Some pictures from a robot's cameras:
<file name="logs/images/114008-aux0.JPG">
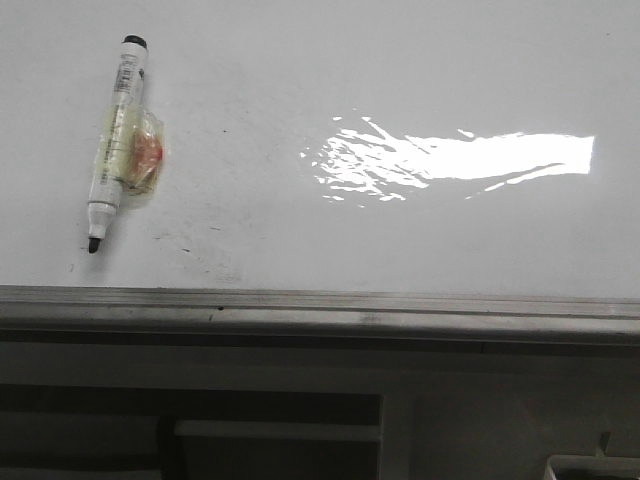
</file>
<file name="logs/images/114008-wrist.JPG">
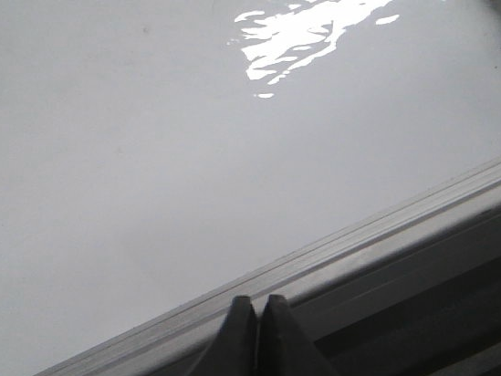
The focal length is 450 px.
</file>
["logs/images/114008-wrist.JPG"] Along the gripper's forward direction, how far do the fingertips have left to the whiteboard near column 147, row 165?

0.113 m ahead.

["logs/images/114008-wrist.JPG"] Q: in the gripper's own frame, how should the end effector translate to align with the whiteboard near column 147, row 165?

Move 0.051 m left and 0.012 m up to align with the whiteboard near column 147, row 165.

